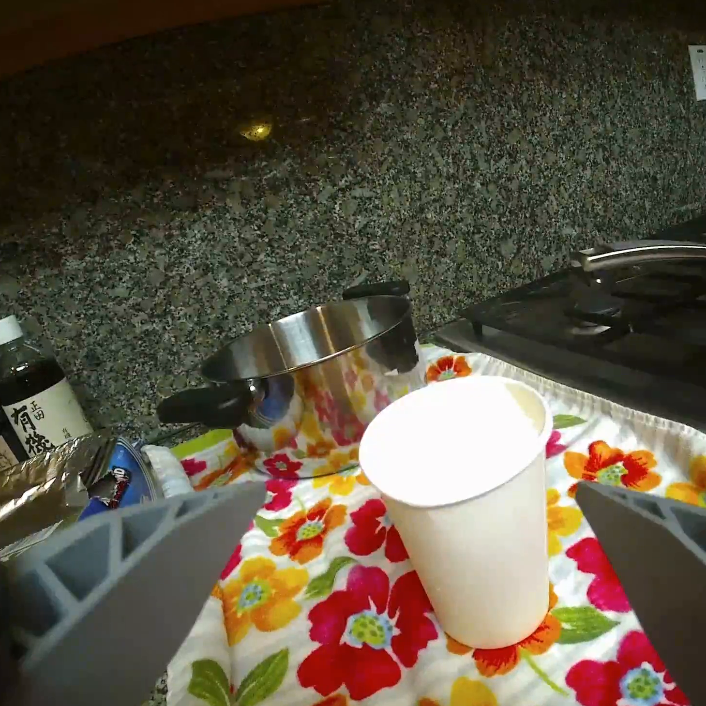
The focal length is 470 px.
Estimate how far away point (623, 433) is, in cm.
33.8
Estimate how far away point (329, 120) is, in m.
0.574
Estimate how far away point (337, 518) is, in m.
0.326
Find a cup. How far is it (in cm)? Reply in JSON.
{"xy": [463, 510], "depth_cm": 16.6}
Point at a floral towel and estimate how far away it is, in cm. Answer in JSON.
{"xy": [376, 683], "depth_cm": 20.6}
